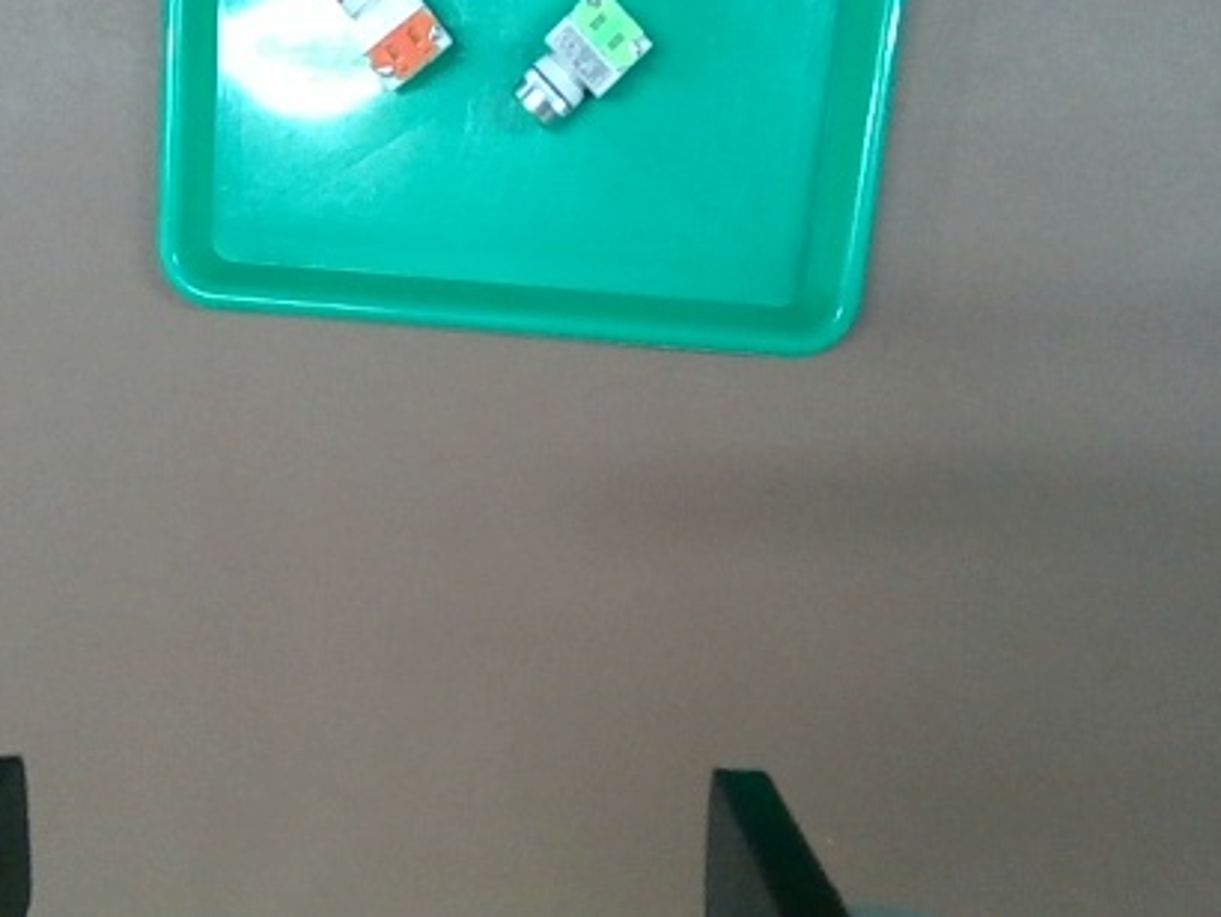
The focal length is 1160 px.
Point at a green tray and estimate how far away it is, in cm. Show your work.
Location: (692, 209)
Opposite edges: (168, 28), (888, 73)
Size in the image = √((888 − 168)² + (73 − 28)²) = 721 px
Real size ≈ 33.3 cm
Depth = focal length × real size / size in the image = 1160 × 33.3 / 721 = 53.6 cm
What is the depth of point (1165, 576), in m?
0.586
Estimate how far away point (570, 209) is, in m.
0.567
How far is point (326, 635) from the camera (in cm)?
62.3
